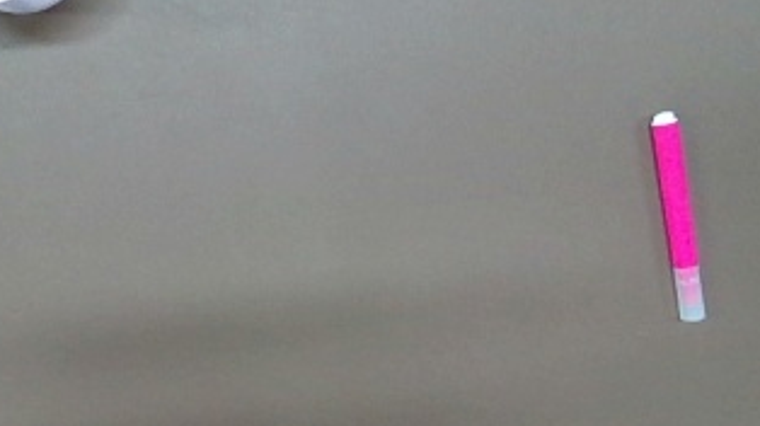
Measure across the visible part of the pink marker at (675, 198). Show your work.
True span ≈ 13.4 cm
Edge pixels: (663, 112), (694, 320)
Span in pixels = √((694 − 663)² + (320 − 112)²) = 210 px
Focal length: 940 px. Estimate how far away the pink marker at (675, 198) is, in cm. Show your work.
Depth = focal length × true span ÷ span in pixels = 940 × 13.4 ÷ 210 = 60.0 cm
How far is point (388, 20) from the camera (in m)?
0.55
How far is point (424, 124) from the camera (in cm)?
56.5
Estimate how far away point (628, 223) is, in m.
0.58
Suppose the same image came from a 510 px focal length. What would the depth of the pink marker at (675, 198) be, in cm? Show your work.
Depth = focal length × true span ÷ span in pixels = 510 × 13.4 ÷ 210 = 32.5 cm
